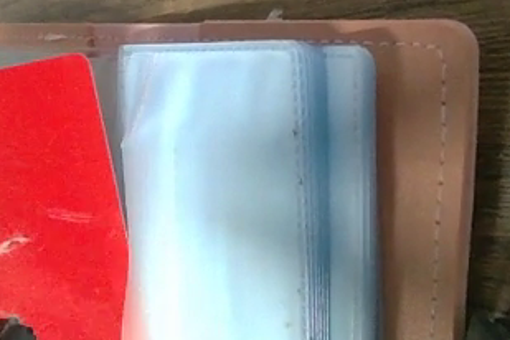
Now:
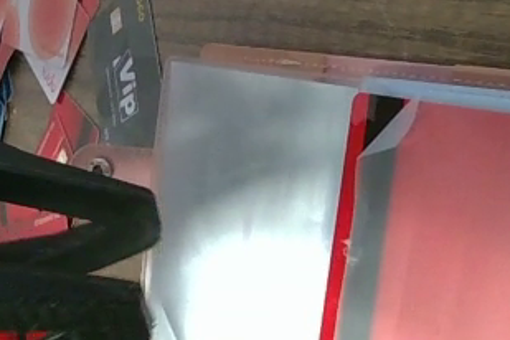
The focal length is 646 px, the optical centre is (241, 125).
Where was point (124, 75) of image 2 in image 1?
out of view
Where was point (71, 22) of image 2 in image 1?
out of view
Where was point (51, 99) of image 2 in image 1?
out of view
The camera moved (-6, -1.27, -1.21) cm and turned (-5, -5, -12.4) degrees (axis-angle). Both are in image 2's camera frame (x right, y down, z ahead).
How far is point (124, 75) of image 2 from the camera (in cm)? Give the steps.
Match in image 1: out of view, so can't triangulate
Estimated depth: about 29.0 cm
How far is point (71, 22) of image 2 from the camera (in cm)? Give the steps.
Match in image 1: out of view, so can't triangulate
Estimated depth: about 32.9 cm
